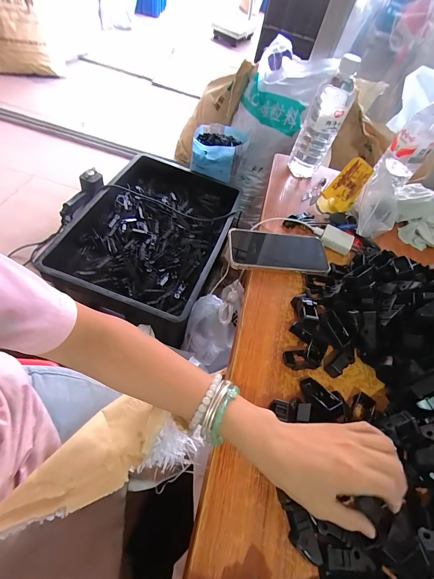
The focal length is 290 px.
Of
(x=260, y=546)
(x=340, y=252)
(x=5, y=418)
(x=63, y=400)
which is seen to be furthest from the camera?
(x=340, y=252)

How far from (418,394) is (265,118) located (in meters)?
1.025

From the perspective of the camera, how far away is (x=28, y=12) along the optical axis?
1.499 metres

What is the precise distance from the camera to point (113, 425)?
34.9 cm

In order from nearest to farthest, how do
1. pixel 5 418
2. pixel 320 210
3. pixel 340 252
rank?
pixel 5 418
pixel 340 252
pixel 320 210

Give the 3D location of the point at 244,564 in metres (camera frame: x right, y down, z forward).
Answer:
(0.025, 0.247, 0.262)

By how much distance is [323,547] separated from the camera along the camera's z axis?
0.873 feet

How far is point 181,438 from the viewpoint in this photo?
335mm

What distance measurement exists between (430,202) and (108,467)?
687mm

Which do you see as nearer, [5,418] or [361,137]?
[5,418]

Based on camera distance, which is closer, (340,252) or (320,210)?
(340,252)

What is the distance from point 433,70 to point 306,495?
59.77 inches

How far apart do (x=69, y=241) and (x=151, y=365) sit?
0.712m

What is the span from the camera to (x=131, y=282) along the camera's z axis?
2.627 ft

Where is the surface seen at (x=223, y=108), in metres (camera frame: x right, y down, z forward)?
(0.027, -0.713, 1.148)

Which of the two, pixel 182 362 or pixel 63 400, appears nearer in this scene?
pixel 182 362

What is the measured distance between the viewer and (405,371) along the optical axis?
14.17 inches

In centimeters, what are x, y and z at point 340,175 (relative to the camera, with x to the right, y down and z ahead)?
(23.0, -21.3, 54.3)

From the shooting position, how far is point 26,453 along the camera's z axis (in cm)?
35.1

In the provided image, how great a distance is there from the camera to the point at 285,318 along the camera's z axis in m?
0.419

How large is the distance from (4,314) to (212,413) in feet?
0.656

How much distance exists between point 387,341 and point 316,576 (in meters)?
0.258

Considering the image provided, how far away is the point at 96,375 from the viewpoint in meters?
0.303
